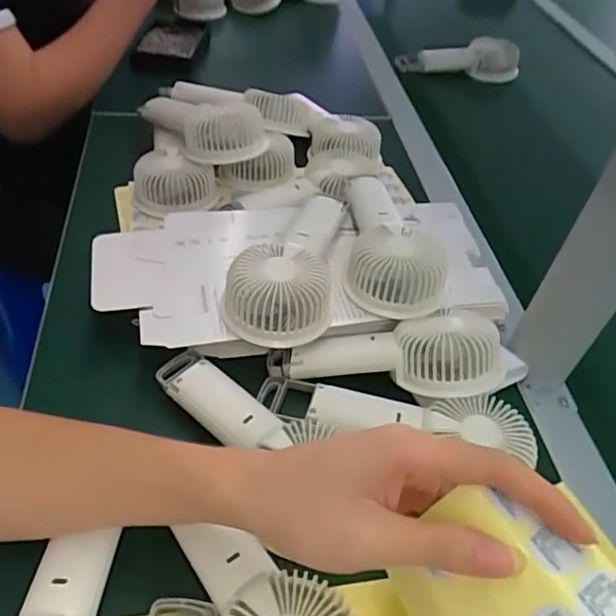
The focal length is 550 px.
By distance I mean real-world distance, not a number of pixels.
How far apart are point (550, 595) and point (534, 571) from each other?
11 millimetres

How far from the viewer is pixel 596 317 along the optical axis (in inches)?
16.36

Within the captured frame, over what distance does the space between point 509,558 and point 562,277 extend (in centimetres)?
24.0

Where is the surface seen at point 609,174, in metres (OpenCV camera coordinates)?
(0.189, -0.084, 0.343)

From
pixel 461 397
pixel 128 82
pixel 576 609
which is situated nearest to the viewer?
pixel 576 609

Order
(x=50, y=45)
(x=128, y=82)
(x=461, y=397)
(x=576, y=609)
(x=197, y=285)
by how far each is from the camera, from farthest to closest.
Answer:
(x=128, y=82)
(x=50, y=45)
(x=197, y=285)
(x=461, y=397)
(x=576, y=609)

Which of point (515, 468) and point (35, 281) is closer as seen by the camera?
point (515, 468)

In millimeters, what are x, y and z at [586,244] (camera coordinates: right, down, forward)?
(194, -44, 382)

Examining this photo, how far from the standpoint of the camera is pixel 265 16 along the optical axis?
1.06 metres

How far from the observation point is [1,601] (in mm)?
332

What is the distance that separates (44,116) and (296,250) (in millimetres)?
425

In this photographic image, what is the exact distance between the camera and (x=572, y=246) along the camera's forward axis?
388 mm

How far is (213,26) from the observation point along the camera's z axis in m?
0.96

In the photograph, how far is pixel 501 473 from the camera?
0.24 meters

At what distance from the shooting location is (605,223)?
1.192 feet

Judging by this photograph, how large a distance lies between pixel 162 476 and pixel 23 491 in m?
0.10

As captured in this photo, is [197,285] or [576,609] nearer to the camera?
[576,609]

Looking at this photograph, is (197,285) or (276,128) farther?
(276,128)

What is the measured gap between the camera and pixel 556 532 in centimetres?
23.8

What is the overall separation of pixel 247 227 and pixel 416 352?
0.661 feet

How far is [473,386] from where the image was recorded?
15.77 inches

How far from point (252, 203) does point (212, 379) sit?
22.2cm

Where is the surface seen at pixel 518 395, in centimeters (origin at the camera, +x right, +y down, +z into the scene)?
(17.7, 7.4, 46.3)
